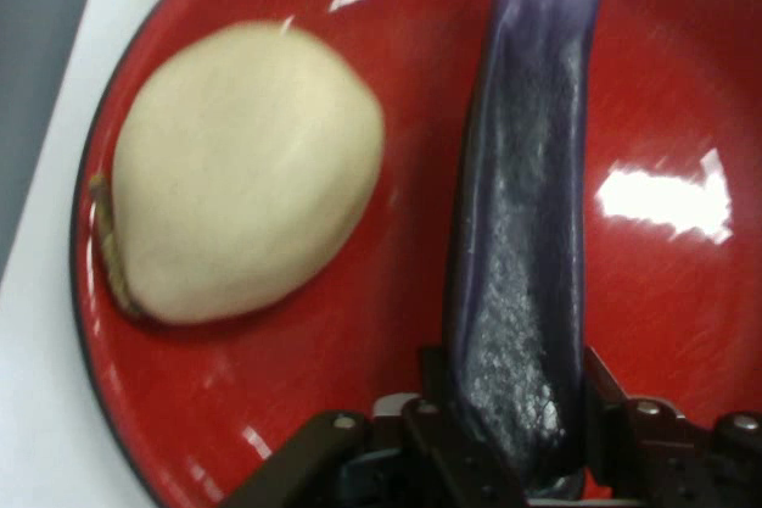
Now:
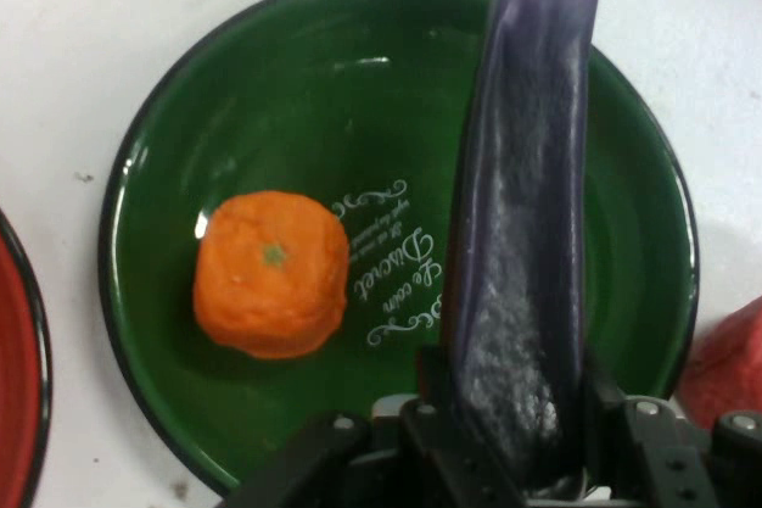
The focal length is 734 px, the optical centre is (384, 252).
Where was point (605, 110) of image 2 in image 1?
out of view
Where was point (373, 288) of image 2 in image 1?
out of view
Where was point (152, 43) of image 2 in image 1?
out of view
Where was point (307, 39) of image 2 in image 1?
out of view
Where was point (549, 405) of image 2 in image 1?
moved
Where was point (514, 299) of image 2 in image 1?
moved
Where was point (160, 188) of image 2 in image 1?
out of view
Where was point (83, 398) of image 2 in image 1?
out of view
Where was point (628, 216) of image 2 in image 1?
out of view
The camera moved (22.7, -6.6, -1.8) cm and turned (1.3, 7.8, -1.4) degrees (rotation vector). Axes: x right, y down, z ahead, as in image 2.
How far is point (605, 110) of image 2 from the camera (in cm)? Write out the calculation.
Same point in image 1: out of view, so can't triangulate
Depth by eye ≈ 29.8 cm
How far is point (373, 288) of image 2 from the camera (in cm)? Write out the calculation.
Same point in image 1: out of view, so can't triangulate
Depth by eye ≈ 29.6 cm
